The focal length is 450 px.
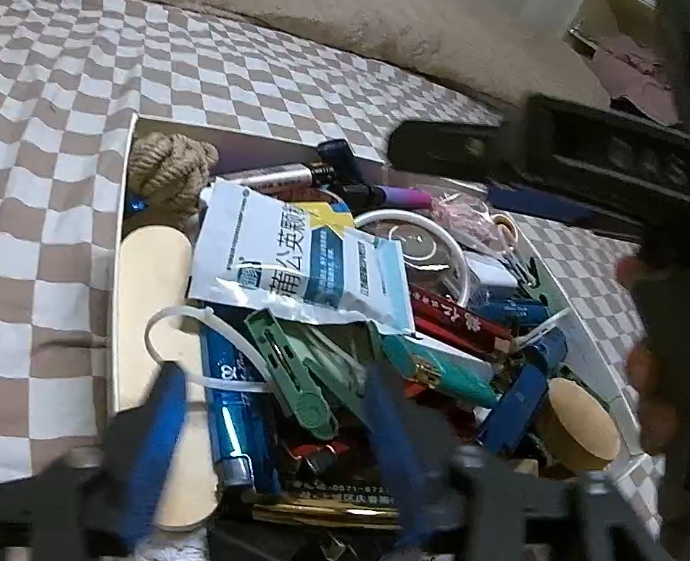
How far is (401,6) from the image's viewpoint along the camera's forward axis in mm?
861

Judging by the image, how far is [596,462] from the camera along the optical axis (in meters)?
0.205

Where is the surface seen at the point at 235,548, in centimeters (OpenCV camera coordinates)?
(-3.1, 8.7, 12.1)

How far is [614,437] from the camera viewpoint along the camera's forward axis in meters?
0.229

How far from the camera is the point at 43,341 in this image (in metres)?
0.217

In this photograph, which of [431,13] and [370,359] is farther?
[431,13]

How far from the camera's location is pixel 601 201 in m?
0.096

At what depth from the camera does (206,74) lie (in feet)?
1.715

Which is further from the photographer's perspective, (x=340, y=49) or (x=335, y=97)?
(x=340, y=49)

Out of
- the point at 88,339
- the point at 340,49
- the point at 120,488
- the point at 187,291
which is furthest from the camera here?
the point at 340,49

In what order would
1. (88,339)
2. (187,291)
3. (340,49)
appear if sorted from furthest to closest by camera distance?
(340,49)
(88,339)
(187,291)

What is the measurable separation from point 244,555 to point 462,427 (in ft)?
0.363

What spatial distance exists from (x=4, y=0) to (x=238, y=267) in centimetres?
69.0

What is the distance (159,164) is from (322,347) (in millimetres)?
116

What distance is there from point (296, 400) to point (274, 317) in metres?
0.033

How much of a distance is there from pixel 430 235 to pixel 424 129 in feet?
0.424

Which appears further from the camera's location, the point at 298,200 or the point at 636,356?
the point at 298,200

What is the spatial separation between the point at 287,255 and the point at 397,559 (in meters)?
0.129

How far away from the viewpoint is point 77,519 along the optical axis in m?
0.056

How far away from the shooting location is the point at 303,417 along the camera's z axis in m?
0.152

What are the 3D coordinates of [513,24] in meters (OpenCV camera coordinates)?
(0.557, -0.773, 1.149)

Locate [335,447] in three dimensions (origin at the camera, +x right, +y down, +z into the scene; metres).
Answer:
(-0.002, 0.061, 0.154)

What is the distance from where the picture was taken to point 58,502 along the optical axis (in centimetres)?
5.8
